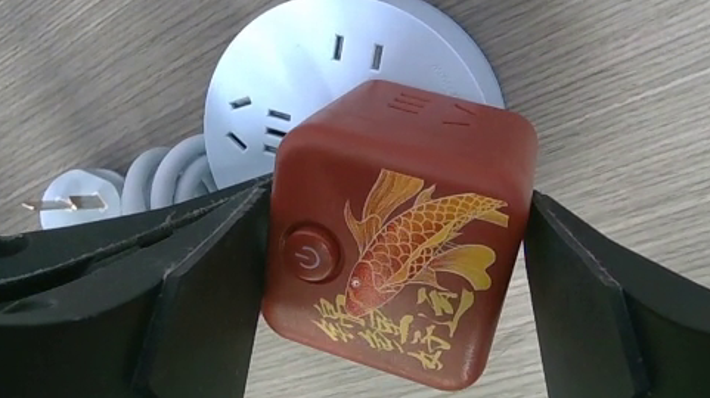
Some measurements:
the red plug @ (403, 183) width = 5.4 centimetres
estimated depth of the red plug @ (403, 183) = 11.8 centimetres
